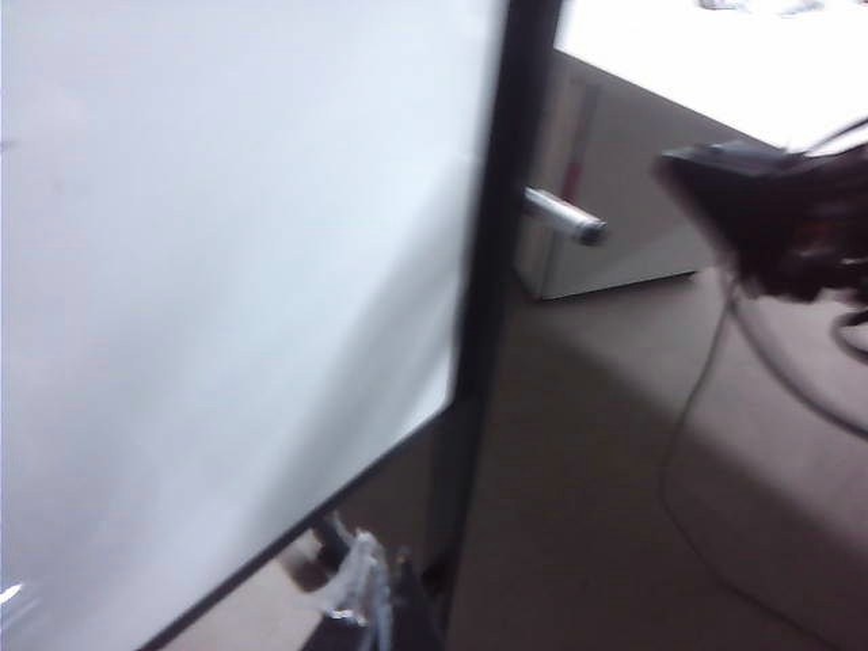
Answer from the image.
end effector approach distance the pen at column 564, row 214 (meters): 0.29
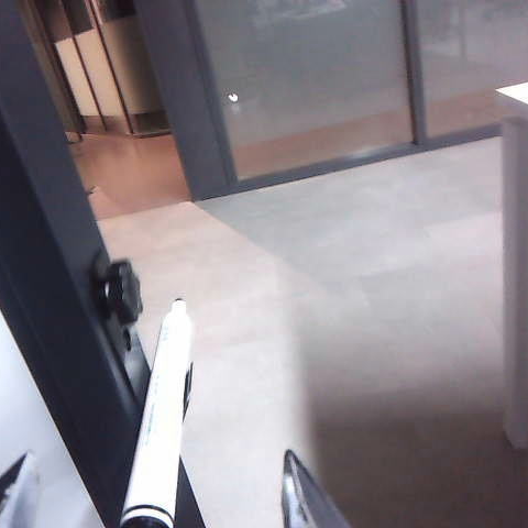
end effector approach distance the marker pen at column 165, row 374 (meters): 0.09
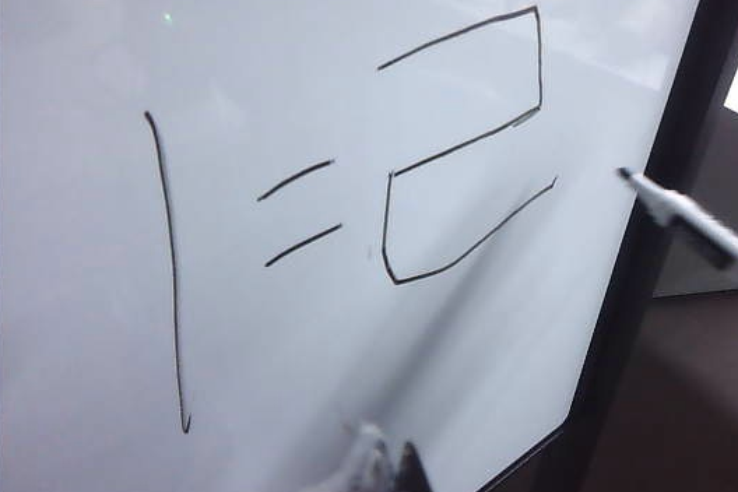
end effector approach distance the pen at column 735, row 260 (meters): 0.15
